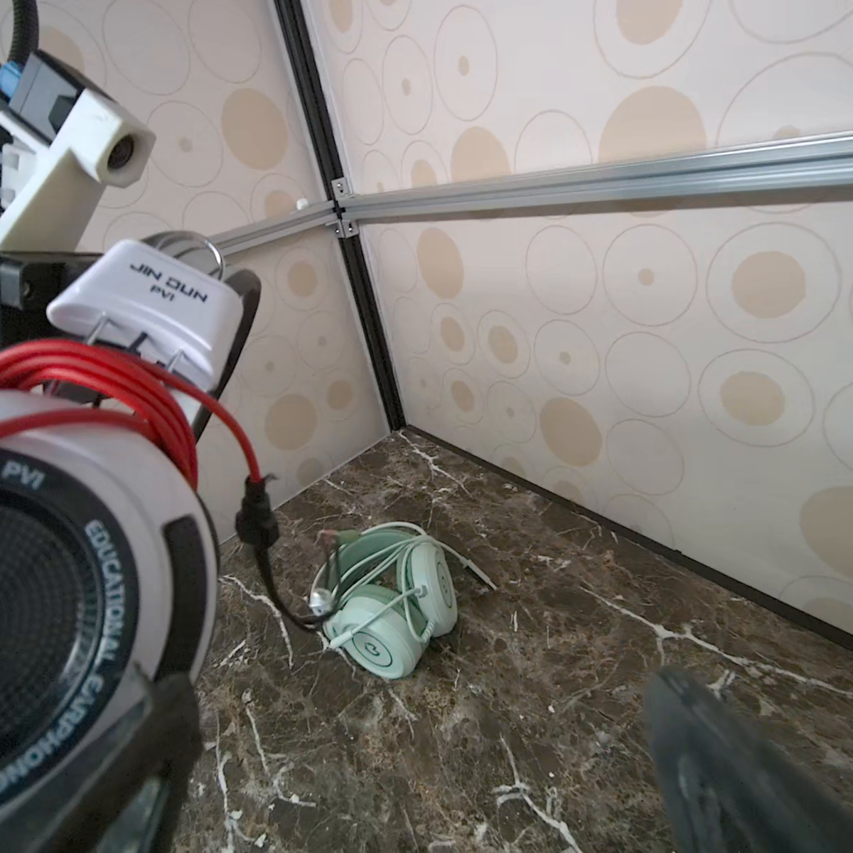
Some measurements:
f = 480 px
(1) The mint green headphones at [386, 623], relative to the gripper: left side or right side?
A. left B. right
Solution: A.
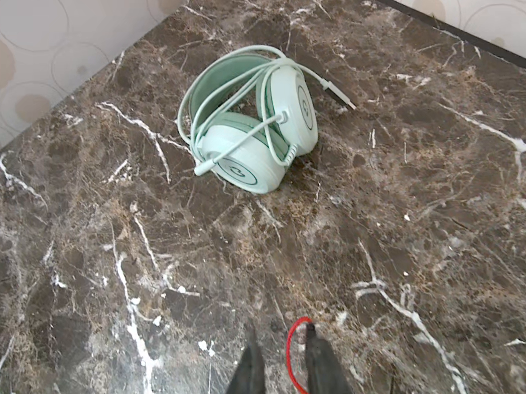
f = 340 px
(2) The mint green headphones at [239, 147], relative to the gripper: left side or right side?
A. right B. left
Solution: B.
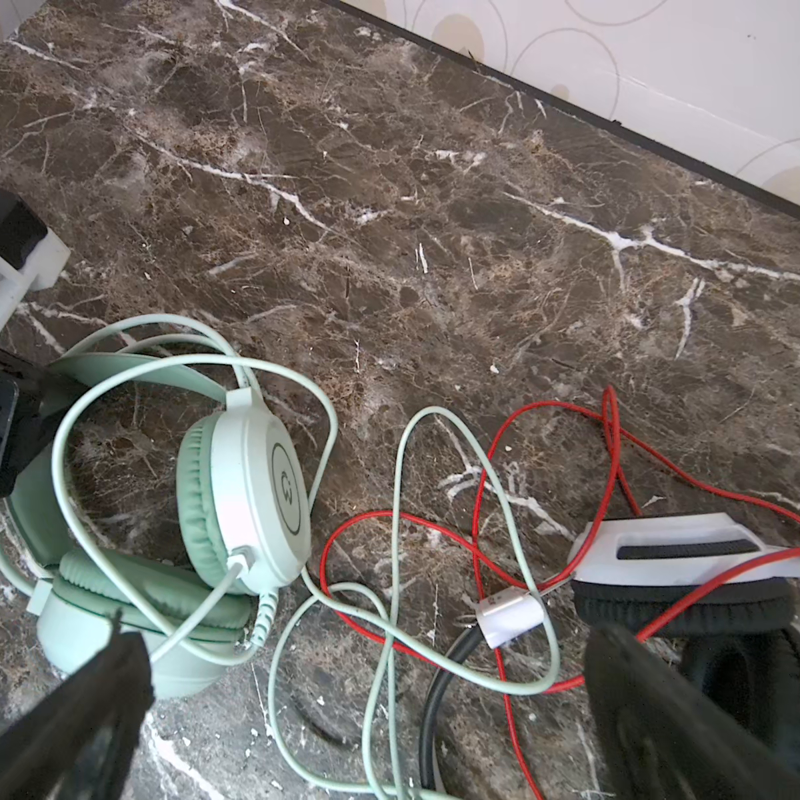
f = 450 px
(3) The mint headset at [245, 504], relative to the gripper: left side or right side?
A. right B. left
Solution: B.
